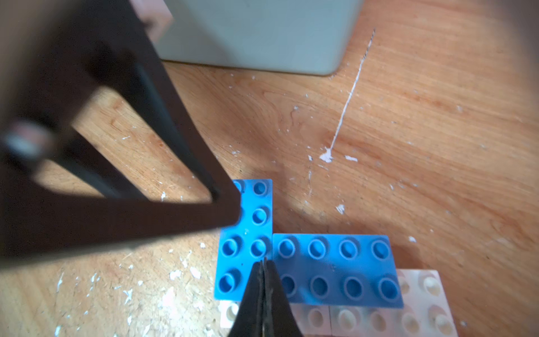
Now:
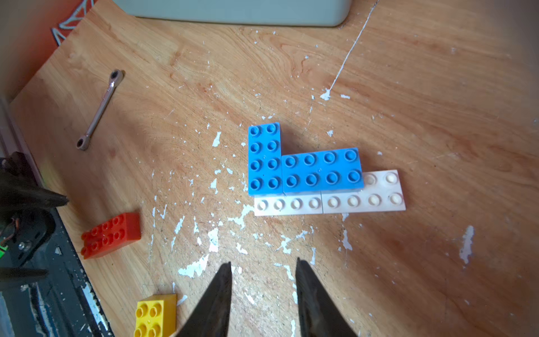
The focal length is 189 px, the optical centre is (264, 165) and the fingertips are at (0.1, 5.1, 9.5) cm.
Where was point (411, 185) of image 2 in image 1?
[467, 290]
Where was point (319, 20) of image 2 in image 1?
[309, 68]
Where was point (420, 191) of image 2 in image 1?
[482, 300]
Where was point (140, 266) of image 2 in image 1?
out of view
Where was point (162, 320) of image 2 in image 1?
out of view
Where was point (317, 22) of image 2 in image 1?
[307, 69]
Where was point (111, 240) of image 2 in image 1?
out of view
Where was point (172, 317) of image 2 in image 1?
out of view
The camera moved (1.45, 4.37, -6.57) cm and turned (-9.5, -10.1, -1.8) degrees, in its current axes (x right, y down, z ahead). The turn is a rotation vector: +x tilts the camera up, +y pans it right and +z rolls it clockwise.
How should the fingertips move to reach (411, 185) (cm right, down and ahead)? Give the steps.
Match in image 1: (467, 290)
Lens distortion: small
With the camera's turn undone = (467, 290) rotated by (9.5, 10.1, 1.8) degrees = (522, 279)
Disparity in x = 522 - 411 = 111 px
Pixels from centre = 522 - 264 = 258 px
Depth = (focal length × move right - pixels from centre × move ahead) / disparity = (189 × 1.45 - 258 × (-6.57)) / 111 = (274.05 - (-1695.06)) / 111 = 1969.11 / 111 = 17.7 cm
Right of the camera = (x - centre x) × depth / focal length = (411 - 264) × 17.7 / 189 = 13.8 cm
Down from the camera = (y - centre y) × depth / focal length = (185 - 165) × 17.7 / 189 = 1.9 cm
From the fingertips = (right, down, depth) - fingertips = (13.8, 1.9, 17.7) - (0.1, 5.1, 9.5) = (13.7, -3.2, 8.2) cm
Is that point where the fingertips would close? no
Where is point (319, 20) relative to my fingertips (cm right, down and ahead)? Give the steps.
Match in image 1: (309, 68)
Lens distortion: small
With the camera's turn undone = (309, 68) rotated by (9.5, 10.1, 1.8) degrees = (358, 18)
Disparity in x = 358 - 319 = 39 px
Pixels from centre = 358 - 264 = 94 px
Depth = (focal length × move right - pixels from centre × move ahead) / disparity = (189 × 1.45 - 94 × (-6.57)) / 39 = (274.05 - (-617.58)) / 39 = 891.63 / 39 = 22.9 cm
Right of the camera ≈ 6.6 cm
Down from the camera ≈ -16.3 cm
From the fingertips = (right, down, depth) - fingertips = (6.6, -16.3, 22.9) - (0.1, 5.1, 9.5) = (6.5, -21.4, 13.4) cm
Is that point where the fingertips would close? no
